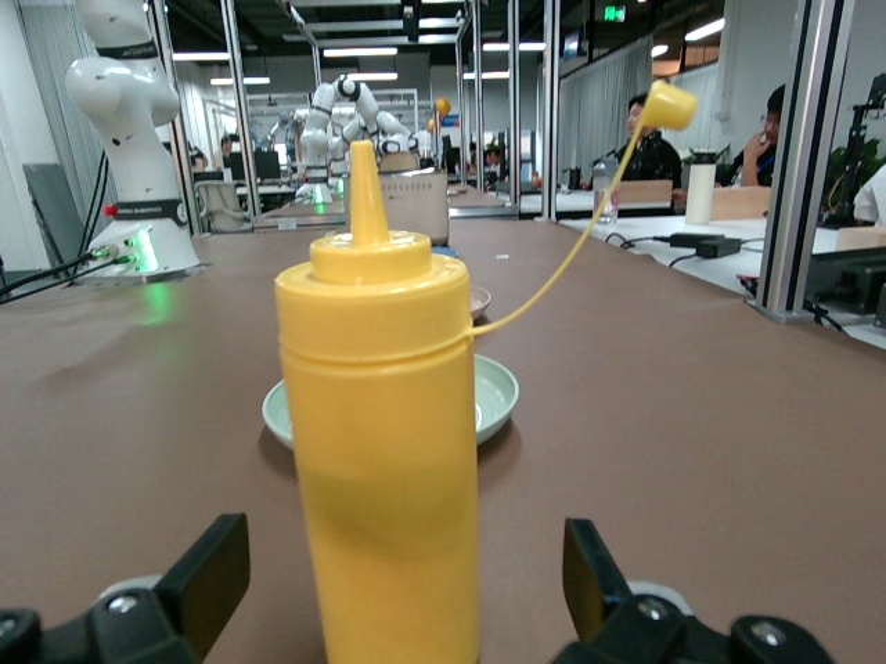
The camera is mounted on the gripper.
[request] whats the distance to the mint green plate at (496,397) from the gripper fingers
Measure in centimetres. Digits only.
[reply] 27.5
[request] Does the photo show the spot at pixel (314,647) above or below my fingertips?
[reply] below
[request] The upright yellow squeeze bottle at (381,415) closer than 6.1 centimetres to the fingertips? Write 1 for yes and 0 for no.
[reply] 1
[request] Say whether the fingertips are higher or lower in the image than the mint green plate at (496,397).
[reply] lower
